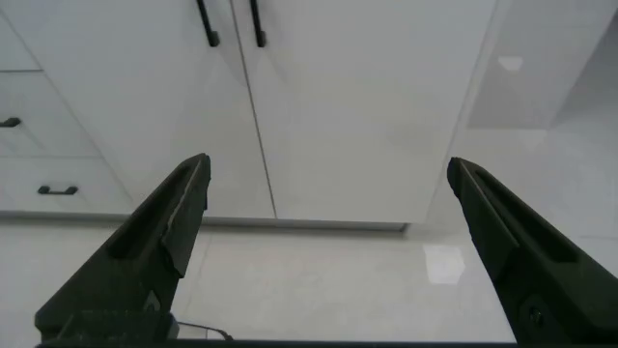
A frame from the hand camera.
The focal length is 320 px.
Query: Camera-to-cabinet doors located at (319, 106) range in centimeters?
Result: I'd estimate 57.7 centimeters.
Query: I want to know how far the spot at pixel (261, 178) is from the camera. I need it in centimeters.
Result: It's roughly 70.3 centimeters from the lens.
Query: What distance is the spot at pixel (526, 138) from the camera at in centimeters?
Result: The camera is 110.9 centimeters from the spot at pixel (526, 138).
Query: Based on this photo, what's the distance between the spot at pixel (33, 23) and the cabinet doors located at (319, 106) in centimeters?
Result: I'd say 48.7 centimeters.
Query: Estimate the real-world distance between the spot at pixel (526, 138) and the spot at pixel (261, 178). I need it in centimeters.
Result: Somewhere around 98.6 centimeters.
